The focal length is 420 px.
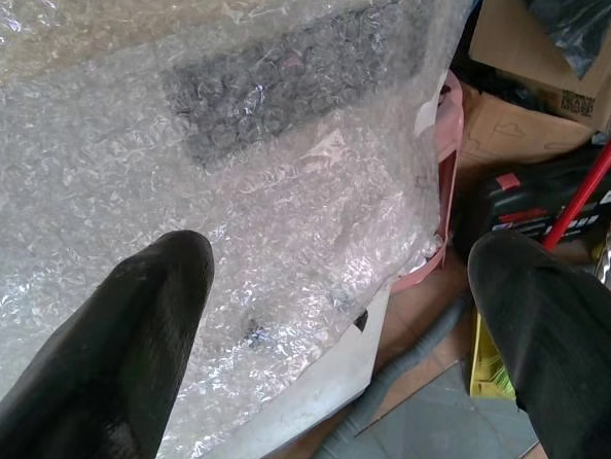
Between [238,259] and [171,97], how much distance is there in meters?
0.104

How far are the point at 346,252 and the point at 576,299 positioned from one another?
0.689 ft

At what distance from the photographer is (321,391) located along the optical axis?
650 millimetres

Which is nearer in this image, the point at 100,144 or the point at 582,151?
the point at 100,144

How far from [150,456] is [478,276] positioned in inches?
3.03

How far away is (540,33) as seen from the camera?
0.623m

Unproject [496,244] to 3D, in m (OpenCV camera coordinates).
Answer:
(0.043, 0.003, 0.094)

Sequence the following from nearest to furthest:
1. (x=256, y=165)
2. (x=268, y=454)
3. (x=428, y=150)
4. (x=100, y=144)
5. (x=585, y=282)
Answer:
(x=585, y=282)
(x=100, y=144)
(x=256, y=165)
(x=428, y=150)
(x=268, y=454)

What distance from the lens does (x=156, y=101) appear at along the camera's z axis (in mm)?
166

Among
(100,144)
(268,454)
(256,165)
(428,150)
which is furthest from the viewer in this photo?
(268,454)

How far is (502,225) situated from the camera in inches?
33.69

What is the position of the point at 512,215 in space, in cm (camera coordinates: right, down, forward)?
(42.3, -2.8, 84.3)

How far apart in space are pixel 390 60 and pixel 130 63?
128mm

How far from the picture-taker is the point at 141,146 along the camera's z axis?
0.174 meters

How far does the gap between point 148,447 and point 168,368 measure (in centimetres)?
1.2

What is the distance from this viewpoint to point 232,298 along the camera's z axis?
0.260 metres

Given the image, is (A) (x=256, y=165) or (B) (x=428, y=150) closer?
(A) (x=256, y=165)

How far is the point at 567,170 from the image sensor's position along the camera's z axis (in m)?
0.824

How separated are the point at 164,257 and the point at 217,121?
0.118 m

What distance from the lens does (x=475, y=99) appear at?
80.6 cm

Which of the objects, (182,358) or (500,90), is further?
(500,90)

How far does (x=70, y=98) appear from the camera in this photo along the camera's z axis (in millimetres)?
149

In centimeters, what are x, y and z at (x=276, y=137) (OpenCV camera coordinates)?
(-1.4, -4.5, 20.7)
